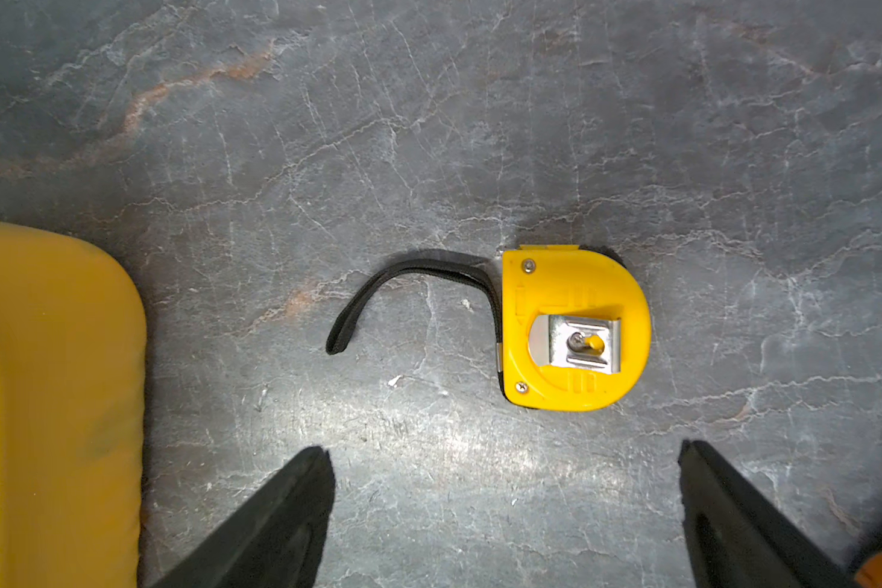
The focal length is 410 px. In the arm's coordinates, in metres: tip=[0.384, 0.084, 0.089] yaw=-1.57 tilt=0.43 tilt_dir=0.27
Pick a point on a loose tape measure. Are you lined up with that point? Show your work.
Loose tape measure: pixel (577, 329)
Where the gripper would land: (523, 386)
Offset right in the picture: about 0.019 m
Offset up in the picture: about 0.022 m
Picture right, in the arm's axes = (cos(yaw), sin(yaw)) = (cos(-1.57), sin(-1.57)) = (0.001, -1.000)
Picture up, in the arm's axes = (-sin(yaw), cos(yaw)) = (1.000, 0.001)
Move = offset right * picture right + offset up * picture up = 0.019 * (0.001, -1.000) + 0.022 * (1.000, 0.001) = (0.022, -0.019) m
Target = tip + move = (0.384, 0.084) + (0.022, -0.019) = (0.406, 0.065) m
Distance to move = sqrt(0.022^2 + (-0.019)^2) = 0.029 m
Lined up (within 0.02 m)? 0.029 >= 0.02, so no
